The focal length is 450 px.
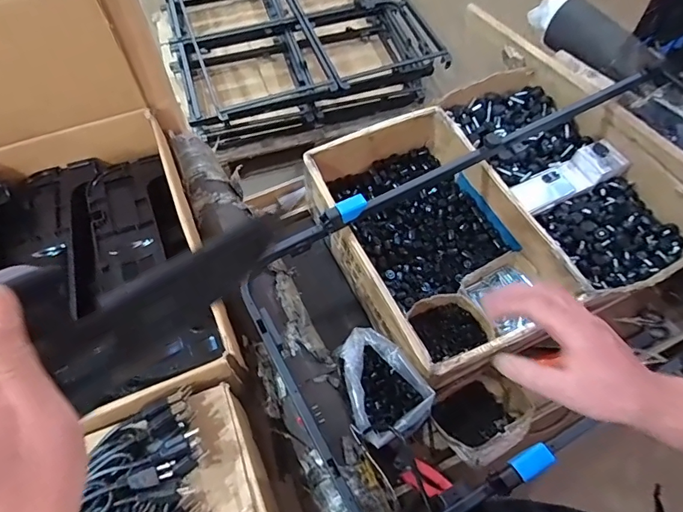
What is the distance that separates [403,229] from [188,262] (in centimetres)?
49.4

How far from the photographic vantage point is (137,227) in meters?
0.831

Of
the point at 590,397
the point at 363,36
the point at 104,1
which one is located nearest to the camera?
the point at 590,397

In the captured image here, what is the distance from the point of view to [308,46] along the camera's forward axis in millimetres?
2056

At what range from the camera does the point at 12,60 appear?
2.394ft

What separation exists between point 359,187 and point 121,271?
550 millimetres

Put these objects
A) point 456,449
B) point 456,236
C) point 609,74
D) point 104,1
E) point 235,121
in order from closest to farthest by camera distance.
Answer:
point 104,1 → point 456,449 → point 456,236 → point 609,74 → point 235,121

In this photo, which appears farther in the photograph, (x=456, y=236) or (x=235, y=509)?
(x=456, y=236)

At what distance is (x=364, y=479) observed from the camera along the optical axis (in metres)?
0.653

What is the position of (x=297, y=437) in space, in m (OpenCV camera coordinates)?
(-0.068, 0.278, 0.682)

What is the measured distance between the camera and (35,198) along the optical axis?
0.844m

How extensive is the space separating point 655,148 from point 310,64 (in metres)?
1.488

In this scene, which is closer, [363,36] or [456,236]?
[456,236]

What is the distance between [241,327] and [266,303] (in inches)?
2.27

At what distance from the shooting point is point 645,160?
3.347 ft

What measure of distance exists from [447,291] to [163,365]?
0.578m

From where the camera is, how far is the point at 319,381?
71.9 cm

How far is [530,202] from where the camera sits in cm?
107.9

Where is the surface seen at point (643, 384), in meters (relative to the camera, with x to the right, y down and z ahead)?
(0.262, 0.113, 0.409)

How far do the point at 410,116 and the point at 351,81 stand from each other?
2.987ft

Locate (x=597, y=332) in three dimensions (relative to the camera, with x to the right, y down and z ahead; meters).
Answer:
(0.230, 0.069, 0.421)

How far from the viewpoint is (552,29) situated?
1255 millimetres

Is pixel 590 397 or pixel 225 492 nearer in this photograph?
pixel 590 397
